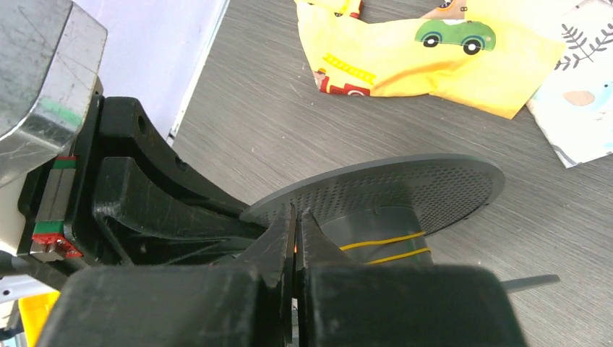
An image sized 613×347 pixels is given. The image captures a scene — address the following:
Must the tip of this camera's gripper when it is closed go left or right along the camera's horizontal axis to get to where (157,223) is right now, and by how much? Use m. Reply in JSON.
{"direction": "left", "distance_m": 0.056}

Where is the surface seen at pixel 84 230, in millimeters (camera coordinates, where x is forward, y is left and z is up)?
(103, 72, -18)

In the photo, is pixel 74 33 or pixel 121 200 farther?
pixel 121 200

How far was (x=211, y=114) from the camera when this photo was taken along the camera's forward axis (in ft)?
2.050

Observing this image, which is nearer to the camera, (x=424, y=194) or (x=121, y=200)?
(x=121, y=200)

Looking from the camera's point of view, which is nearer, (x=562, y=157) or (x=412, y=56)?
(x=562, y=157)

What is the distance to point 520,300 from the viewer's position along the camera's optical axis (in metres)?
0.332

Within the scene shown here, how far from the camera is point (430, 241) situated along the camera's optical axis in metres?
0.386

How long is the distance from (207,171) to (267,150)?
157mm

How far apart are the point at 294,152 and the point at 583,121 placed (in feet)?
1.163

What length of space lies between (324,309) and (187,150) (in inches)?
26.65

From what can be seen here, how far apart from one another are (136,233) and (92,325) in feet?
0.387

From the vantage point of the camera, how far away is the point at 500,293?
0.110 ft

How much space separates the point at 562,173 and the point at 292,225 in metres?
0.341

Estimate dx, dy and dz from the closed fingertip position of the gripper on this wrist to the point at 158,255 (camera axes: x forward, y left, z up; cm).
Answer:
(1.0, 7.1, -2.2)

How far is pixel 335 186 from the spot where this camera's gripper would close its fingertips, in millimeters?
31

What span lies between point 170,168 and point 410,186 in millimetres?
130

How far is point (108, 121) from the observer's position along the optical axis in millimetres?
117

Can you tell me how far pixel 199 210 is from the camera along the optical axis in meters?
0.155

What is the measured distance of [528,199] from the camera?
334 mm

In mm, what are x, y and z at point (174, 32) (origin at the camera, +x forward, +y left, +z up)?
(656, 271, 306)

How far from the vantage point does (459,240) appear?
14.51 inches

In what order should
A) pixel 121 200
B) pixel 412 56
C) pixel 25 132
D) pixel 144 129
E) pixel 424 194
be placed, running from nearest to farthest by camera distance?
pixel 25 132 → pixel 121 200 → pixel 144 129 → pixel 424 194 → pixel 412 56

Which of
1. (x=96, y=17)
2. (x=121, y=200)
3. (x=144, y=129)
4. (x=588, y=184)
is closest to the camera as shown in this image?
(x=121, y=200)

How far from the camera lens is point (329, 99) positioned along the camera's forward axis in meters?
0.479

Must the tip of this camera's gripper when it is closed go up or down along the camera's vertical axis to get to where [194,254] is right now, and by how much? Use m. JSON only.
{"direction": "down", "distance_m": 0.025}

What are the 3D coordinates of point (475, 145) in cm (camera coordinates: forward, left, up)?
(36.6, -20.3, 3.7)
